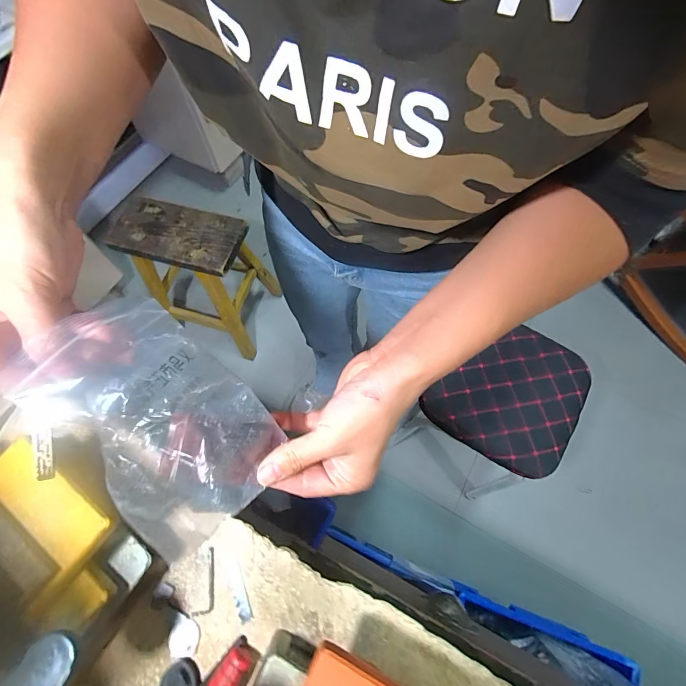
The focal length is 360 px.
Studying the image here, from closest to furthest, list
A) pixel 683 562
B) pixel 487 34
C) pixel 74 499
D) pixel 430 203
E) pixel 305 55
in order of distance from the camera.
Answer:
pixel 487 34 → pixel 305 55 → pixel 430 203 → pixel 74 499 → pixel 683 562

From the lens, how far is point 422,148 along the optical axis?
18.7 cm

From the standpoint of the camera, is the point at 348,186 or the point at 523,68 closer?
the point at 523,68

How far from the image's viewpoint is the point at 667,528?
1.207m

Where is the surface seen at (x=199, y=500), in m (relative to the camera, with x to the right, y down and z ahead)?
(-0.084, 0.093, 0.210)

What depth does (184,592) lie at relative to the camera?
31.3cm

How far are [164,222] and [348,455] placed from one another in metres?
0.882

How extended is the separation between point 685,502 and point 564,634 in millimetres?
824

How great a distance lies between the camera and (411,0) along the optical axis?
148mm

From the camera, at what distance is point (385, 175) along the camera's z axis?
209mm

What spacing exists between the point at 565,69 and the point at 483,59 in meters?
0.033

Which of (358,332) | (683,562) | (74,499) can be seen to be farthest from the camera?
(683,562)

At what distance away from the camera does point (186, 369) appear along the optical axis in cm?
21.8

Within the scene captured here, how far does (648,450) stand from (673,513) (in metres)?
0.213

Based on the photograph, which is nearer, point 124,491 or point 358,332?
point 124,491

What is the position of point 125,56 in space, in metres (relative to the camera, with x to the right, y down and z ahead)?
(-0.139, -0.183, 0.227)

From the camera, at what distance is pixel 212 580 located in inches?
12.46

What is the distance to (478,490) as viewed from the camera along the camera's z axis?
1010mm

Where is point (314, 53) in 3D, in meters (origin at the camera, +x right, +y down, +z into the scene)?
(-0.014, -0.142, 0.174)

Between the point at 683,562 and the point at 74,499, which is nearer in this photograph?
the point at 74,499

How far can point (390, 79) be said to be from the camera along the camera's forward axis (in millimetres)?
171

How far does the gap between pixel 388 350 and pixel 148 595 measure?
304 millimetres

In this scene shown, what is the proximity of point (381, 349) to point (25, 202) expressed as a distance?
0.207m
